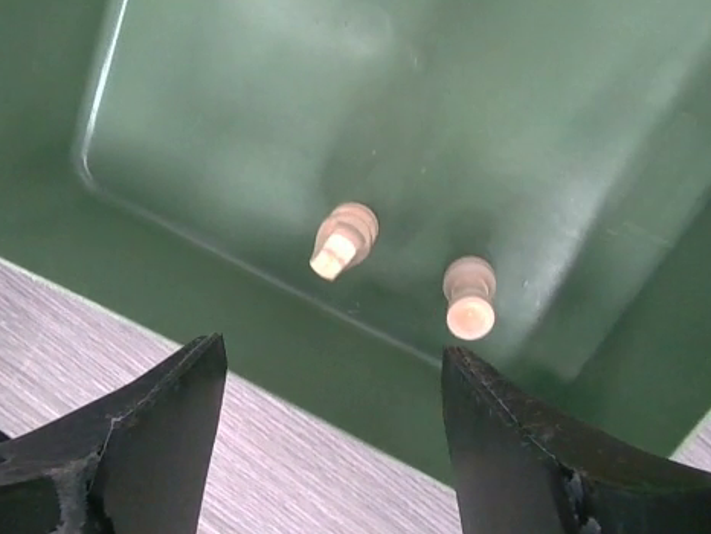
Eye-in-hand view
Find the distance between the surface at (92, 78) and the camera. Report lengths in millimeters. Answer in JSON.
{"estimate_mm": 194}
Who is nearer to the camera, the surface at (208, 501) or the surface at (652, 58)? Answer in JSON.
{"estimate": "surface at (652, 58)"}
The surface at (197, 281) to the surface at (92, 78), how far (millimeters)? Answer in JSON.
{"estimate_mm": 75}
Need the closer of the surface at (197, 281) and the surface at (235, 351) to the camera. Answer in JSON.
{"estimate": "surface at (235, 351)"}
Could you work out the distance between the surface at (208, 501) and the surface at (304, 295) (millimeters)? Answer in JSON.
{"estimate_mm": 112}
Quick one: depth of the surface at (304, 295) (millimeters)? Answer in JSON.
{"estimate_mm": 212}
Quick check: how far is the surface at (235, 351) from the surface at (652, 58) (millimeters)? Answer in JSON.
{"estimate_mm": 143}
